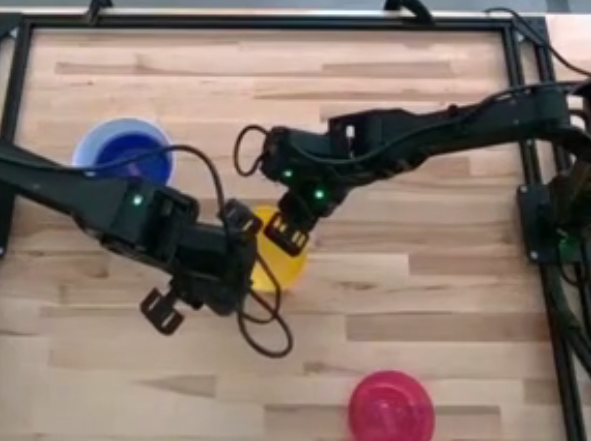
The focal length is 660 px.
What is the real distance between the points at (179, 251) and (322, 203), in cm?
24.5
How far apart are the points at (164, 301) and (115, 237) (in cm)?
18.1
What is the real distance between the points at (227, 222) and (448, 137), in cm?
28.3
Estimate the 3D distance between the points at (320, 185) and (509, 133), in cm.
24.5
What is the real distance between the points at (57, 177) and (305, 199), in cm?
34.5
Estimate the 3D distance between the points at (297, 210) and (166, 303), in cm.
20.7
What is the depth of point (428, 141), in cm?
72.6
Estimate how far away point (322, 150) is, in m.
0.773
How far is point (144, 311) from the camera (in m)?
0.799
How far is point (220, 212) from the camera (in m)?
0.823
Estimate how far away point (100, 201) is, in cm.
65.2
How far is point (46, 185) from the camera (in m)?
0.647
